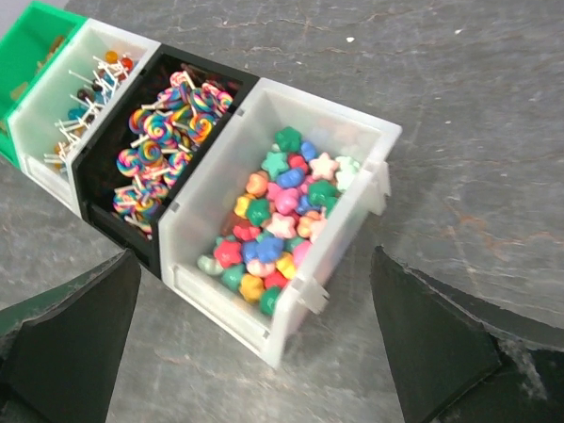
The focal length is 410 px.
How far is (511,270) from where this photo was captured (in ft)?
0.960

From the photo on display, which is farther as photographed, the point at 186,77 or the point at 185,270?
the point at 186,77

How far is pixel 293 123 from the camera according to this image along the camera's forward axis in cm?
34.0

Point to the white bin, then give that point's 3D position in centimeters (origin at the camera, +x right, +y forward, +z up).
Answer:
(223, 301), at (-4.3, 29.8, -6.7)

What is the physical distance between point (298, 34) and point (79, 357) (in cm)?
41.2

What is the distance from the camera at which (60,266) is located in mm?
412

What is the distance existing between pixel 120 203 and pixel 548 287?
353 millimetres

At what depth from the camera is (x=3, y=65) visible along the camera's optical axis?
47.4cm

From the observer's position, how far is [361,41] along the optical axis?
40.8 centimetres

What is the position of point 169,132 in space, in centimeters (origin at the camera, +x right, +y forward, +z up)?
(-10.9, 38.5, 7.6)

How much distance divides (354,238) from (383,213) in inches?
1.24

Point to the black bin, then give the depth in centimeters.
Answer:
[162,146], 39.3 centimeters

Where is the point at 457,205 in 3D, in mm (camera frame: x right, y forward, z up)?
(134, 321, 4)

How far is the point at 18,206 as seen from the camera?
18.29 inches

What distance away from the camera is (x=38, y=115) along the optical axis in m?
0.416

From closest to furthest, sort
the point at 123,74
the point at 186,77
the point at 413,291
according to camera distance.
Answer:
the point at 413,291
the point at 186,77
the point at 123,74

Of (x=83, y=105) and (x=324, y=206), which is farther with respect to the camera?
(x=83, y=105)

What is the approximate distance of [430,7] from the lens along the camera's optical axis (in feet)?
1.311

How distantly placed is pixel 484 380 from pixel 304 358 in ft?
0.808
